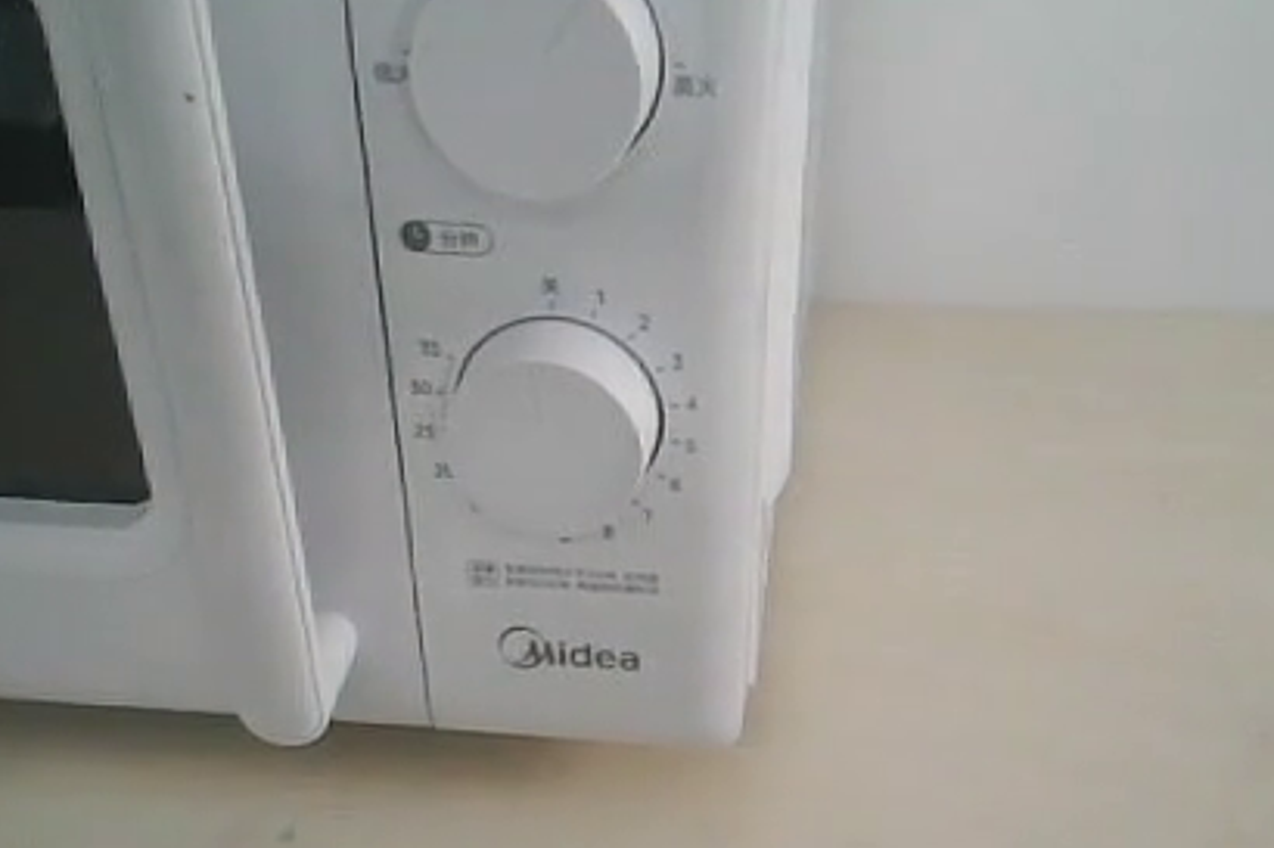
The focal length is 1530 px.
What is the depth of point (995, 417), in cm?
57.7
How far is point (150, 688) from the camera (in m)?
0.390
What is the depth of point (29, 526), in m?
0.372
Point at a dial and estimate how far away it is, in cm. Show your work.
Position in the image: (554, 430)
Edges: (506, 531), (596, 333)
Span in pixels = sqrt((596 - 506)^2 + (531 - 333)^2) = 217 px
Actual span ≈ 4.9 cm
Depth = focal length * actual span / span in pixels = 1530 * 4.9 / 217 = 34.5 cm
